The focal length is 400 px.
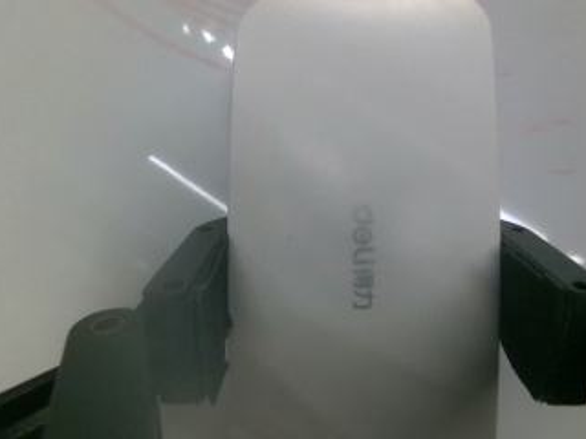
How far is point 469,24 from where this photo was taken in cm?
8.6

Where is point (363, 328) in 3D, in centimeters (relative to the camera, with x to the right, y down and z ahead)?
(1.5, 2.3, 8.4)

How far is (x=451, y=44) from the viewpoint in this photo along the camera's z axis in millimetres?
86

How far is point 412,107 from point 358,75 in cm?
1.4

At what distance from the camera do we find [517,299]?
7.8 centimetres

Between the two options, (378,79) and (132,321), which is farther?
(378,79)

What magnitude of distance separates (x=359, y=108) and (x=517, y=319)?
2.17 inches

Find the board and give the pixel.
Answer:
[43, 138]

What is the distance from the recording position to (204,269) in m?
0.078

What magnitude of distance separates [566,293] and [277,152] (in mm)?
62

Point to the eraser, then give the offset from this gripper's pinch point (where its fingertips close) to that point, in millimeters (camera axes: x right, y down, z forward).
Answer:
[363, 227], offset (-1, -5, -27)

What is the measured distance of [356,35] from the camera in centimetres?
8.8

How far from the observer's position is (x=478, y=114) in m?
0.085

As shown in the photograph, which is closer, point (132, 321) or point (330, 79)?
point (132, 321)

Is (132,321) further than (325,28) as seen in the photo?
No

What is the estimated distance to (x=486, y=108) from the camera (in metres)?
0.084

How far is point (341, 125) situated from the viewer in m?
0.087

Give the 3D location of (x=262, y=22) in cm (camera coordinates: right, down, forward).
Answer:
(-0.7, -4.5, 9.0)
